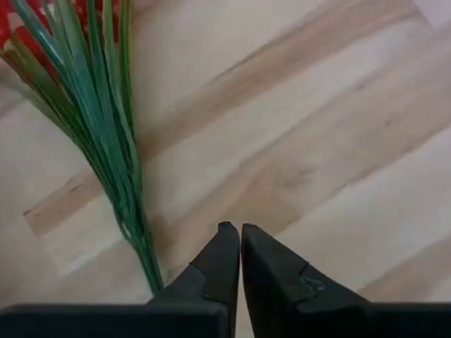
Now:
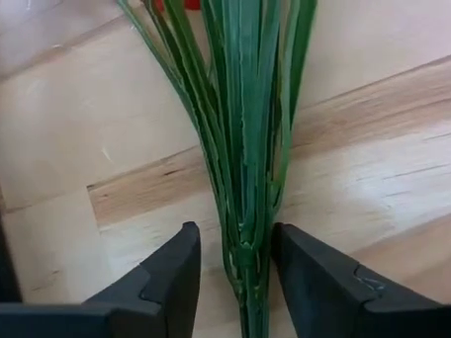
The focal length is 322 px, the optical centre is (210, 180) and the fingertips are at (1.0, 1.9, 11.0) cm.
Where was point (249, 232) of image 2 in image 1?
[126, 206]
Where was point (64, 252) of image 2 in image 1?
[19, 263]
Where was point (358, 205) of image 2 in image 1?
[189, 176]
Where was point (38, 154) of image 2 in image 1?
out of view
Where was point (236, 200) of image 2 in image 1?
[118, 192]
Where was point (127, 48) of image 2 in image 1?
[27, 116]
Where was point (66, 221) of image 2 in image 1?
[14, 242]
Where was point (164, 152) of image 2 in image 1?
[67, 176]
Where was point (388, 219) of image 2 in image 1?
[207, 180]
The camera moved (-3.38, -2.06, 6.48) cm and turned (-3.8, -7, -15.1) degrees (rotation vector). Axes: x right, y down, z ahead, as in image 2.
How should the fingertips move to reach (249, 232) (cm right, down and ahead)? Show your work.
In image 1: (126, 206)
Lens distortion: small
Without the rotation = (126, 206) rotated by (3.8, 7, 15.1) degrees = (166, 167)
Disparity in x = 166 − 249 = -83 px
Pixels from centre = 166 − 210 = -44 px
Depth = (focal length × move right − pixels from centre × move ahead) ÷ disparity = (322 × (-3.38) − (-44) × 6.48) ÷ (-83) = (-1088.36 − (-285.12)) ÷ (-83) = -803.24 ÷ (-83) = 9.7 cm
Right of the camera = (x − centre x) × depth ÷ focal length = (249 − 210) × 9.7 ÷ 322 = 1.2 cm
Down from the camera = (y − centre y) × depth ÷ focal length = (232 − 180) × 9.7 ÷ 322 = 1.6 cm
From the fingertips = (right, down, depth) − fingertips = (1.2, 1.6, 9.7) − (1.0, 1.9, 11.0) = (0.2, -0.3, -1.3) cm
Between the fingers? yes
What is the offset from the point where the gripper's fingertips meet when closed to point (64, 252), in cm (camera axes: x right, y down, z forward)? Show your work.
In image 1: (19, 263)
Lens distortion: small
Without the rotation = (19, 263) rotated by (3.8, 7, 15.1) degrees = (59, 193)
Disparity in y = 193 − 252 = -59 px
Pixels from centre = 193 − 180 = 13 px
Depth = (focal length × move down − pixels from centre × move ahead) ÷ disparity = (322 × (-2.06) − 13 × 6.48) ÷ (-59) = (-663.32 − 84.24) ÷ (-59) = -747.56 ÷ (-59) = 12.7 cm
Right of the camera = (x − centre x) × depth ÷ focal length = (64 − 210) × 12.7 ÷ 322 = -5.8 cm
Down from the camera = (y − centre y) × depth ÷ focal length = (252 − 180) × 12.7 ÷ 322 = 2.8 cm
From the fingertips = (right, down, depth) − fingertips = (-5.8, 2.8, 12.7) − (1.0, 1.9, 11.0) = (-6.8, 0.9, 1.7) cm
Between the fingers? no
